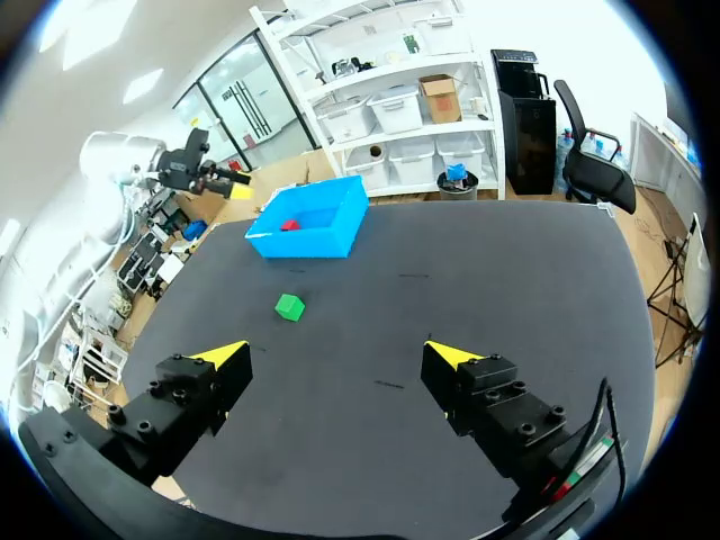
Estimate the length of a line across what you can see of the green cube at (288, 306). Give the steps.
Actual span ≈ 4.3 cm
Endpoints: (278, 301), (302, 313)
Span in pixels = √((302 - 278)² + (313 - 301)²) = 27 px
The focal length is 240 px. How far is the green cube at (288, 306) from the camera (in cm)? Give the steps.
Depth = focal length · actual span / span in pixels = 240 · 4.3 / 27 = 38.2 cm
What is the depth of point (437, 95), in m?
0.977
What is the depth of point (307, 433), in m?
0.234
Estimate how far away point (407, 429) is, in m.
0.202
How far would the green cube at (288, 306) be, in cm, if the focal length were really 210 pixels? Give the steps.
Depth = focal length · actual span / span in pixels = 210 · 4.3 / 27 = 33.4 cm
